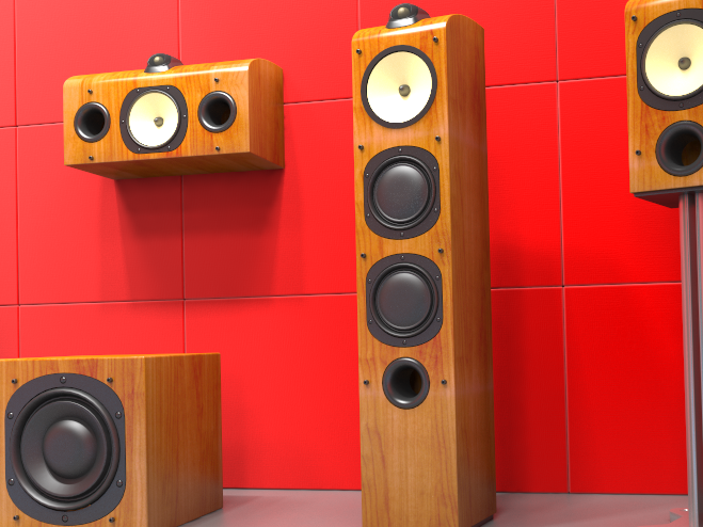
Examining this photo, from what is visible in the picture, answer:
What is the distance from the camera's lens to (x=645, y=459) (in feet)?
7.12

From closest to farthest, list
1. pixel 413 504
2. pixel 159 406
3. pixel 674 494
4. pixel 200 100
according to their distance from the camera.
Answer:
1. pixel 413 504
2. pixel 159 406
3. pixel 674 494
4. pixel 200 100

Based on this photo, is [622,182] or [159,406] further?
[622,182]

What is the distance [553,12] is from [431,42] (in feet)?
2.01

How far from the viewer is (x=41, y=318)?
2674 millimetres

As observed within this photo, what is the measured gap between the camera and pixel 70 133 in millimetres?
2416

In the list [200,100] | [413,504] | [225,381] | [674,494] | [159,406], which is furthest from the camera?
[225,381]

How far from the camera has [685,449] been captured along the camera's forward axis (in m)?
2.15

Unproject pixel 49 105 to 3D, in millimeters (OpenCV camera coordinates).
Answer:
(-832, -436, 2711)

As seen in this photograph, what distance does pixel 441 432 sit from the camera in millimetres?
1778

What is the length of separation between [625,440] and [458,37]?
1015 mm

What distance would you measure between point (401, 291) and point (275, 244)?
728 millimetres

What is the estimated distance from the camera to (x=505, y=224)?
2.31 m

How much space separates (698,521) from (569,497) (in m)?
0.53

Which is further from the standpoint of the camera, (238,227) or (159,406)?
(238,227)

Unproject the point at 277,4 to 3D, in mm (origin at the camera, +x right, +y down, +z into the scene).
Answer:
(-190, -674, 2530)

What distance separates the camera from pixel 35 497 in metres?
1.93

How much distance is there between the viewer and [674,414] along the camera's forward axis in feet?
7.09

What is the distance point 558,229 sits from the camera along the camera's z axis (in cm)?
227

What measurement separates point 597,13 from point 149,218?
1.27 metres

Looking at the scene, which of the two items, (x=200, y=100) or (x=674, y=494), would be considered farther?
(x=200, y=100)

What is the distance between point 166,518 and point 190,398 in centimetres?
26

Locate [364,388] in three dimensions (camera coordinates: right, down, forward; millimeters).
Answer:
(25, 247, 1858)
